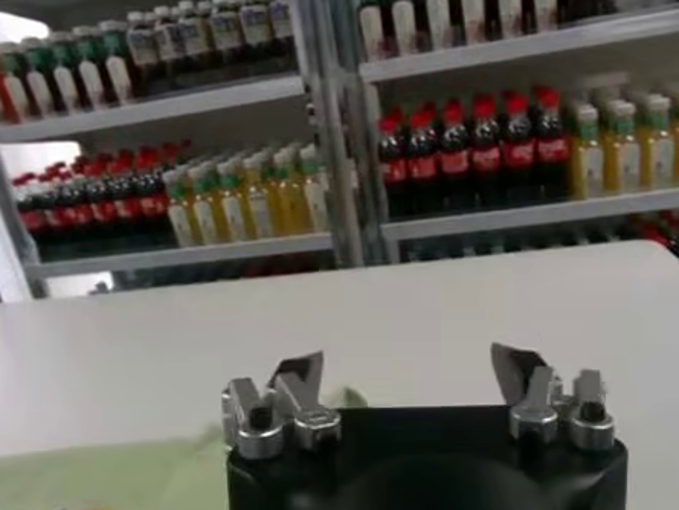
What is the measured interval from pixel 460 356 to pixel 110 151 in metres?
1.516

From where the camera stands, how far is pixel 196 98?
3.911 ft

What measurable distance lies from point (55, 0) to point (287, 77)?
81.3 centimetres

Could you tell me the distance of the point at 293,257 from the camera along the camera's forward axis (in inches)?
55.91

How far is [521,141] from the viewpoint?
1061 millimetres

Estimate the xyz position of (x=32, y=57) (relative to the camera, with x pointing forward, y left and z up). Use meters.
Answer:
(1.331, 0.749, 0.487)

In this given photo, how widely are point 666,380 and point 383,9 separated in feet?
3.217

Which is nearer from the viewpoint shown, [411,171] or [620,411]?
[620,411]

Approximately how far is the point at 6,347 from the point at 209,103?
0.682 m

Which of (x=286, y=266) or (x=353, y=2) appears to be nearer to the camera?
(x=353, y=2)

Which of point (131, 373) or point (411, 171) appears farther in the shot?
point (411, 171)

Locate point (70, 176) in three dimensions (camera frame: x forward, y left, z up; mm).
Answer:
(1391, 690, 204)

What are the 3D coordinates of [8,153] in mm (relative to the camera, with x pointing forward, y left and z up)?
(2169, 1311, 405)

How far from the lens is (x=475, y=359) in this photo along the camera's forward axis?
452mm

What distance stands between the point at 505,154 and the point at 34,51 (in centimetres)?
117.1

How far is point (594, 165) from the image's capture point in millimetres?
1035

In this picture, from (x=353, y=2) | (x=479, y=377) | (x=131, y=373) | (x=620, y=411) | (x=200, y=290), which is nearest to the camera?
(x=620, y=411)

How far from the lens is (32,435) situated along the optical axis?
0.486 m

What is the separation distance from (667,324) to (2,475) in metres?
0.580

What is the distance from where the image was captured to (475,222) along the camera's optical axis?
1120mm

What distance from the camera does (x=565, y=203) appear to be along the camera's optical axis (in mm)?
1055

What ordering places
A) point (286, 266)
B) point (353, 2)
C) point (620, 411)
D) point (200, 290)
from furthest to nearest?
1. point (286, 266)
2. point (353, 2)
3. point (200, 290)
4. point (620, 411)

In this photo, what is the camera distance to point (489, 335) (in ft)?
1.599
